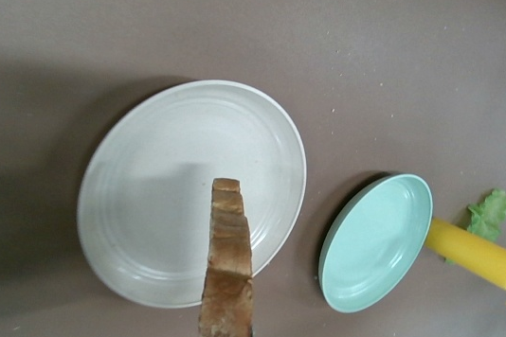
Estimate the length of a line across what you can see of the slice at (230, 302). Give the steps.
Real size ≈ 1.7 cm
Opposite edges: (202, 301), (252, 304)
Apparent size = sqrt((252 - 202)^2 + (304 - 301)^2) = 50 px
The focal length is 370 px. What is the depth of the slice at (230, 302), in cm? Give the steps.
Depth = focal length * real size / apparent size = 370 * 1.7 / 50 = 12.6 cm
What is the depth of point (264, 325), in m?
0.452
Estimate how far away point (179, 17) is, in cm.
25.7
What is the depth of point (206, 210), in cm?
32.8
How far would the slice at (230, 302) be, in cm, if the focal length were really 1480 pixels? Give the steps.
Depth = focal length * real size / apparent size = 1480 * 1.7 / 50 = 50.3 cm
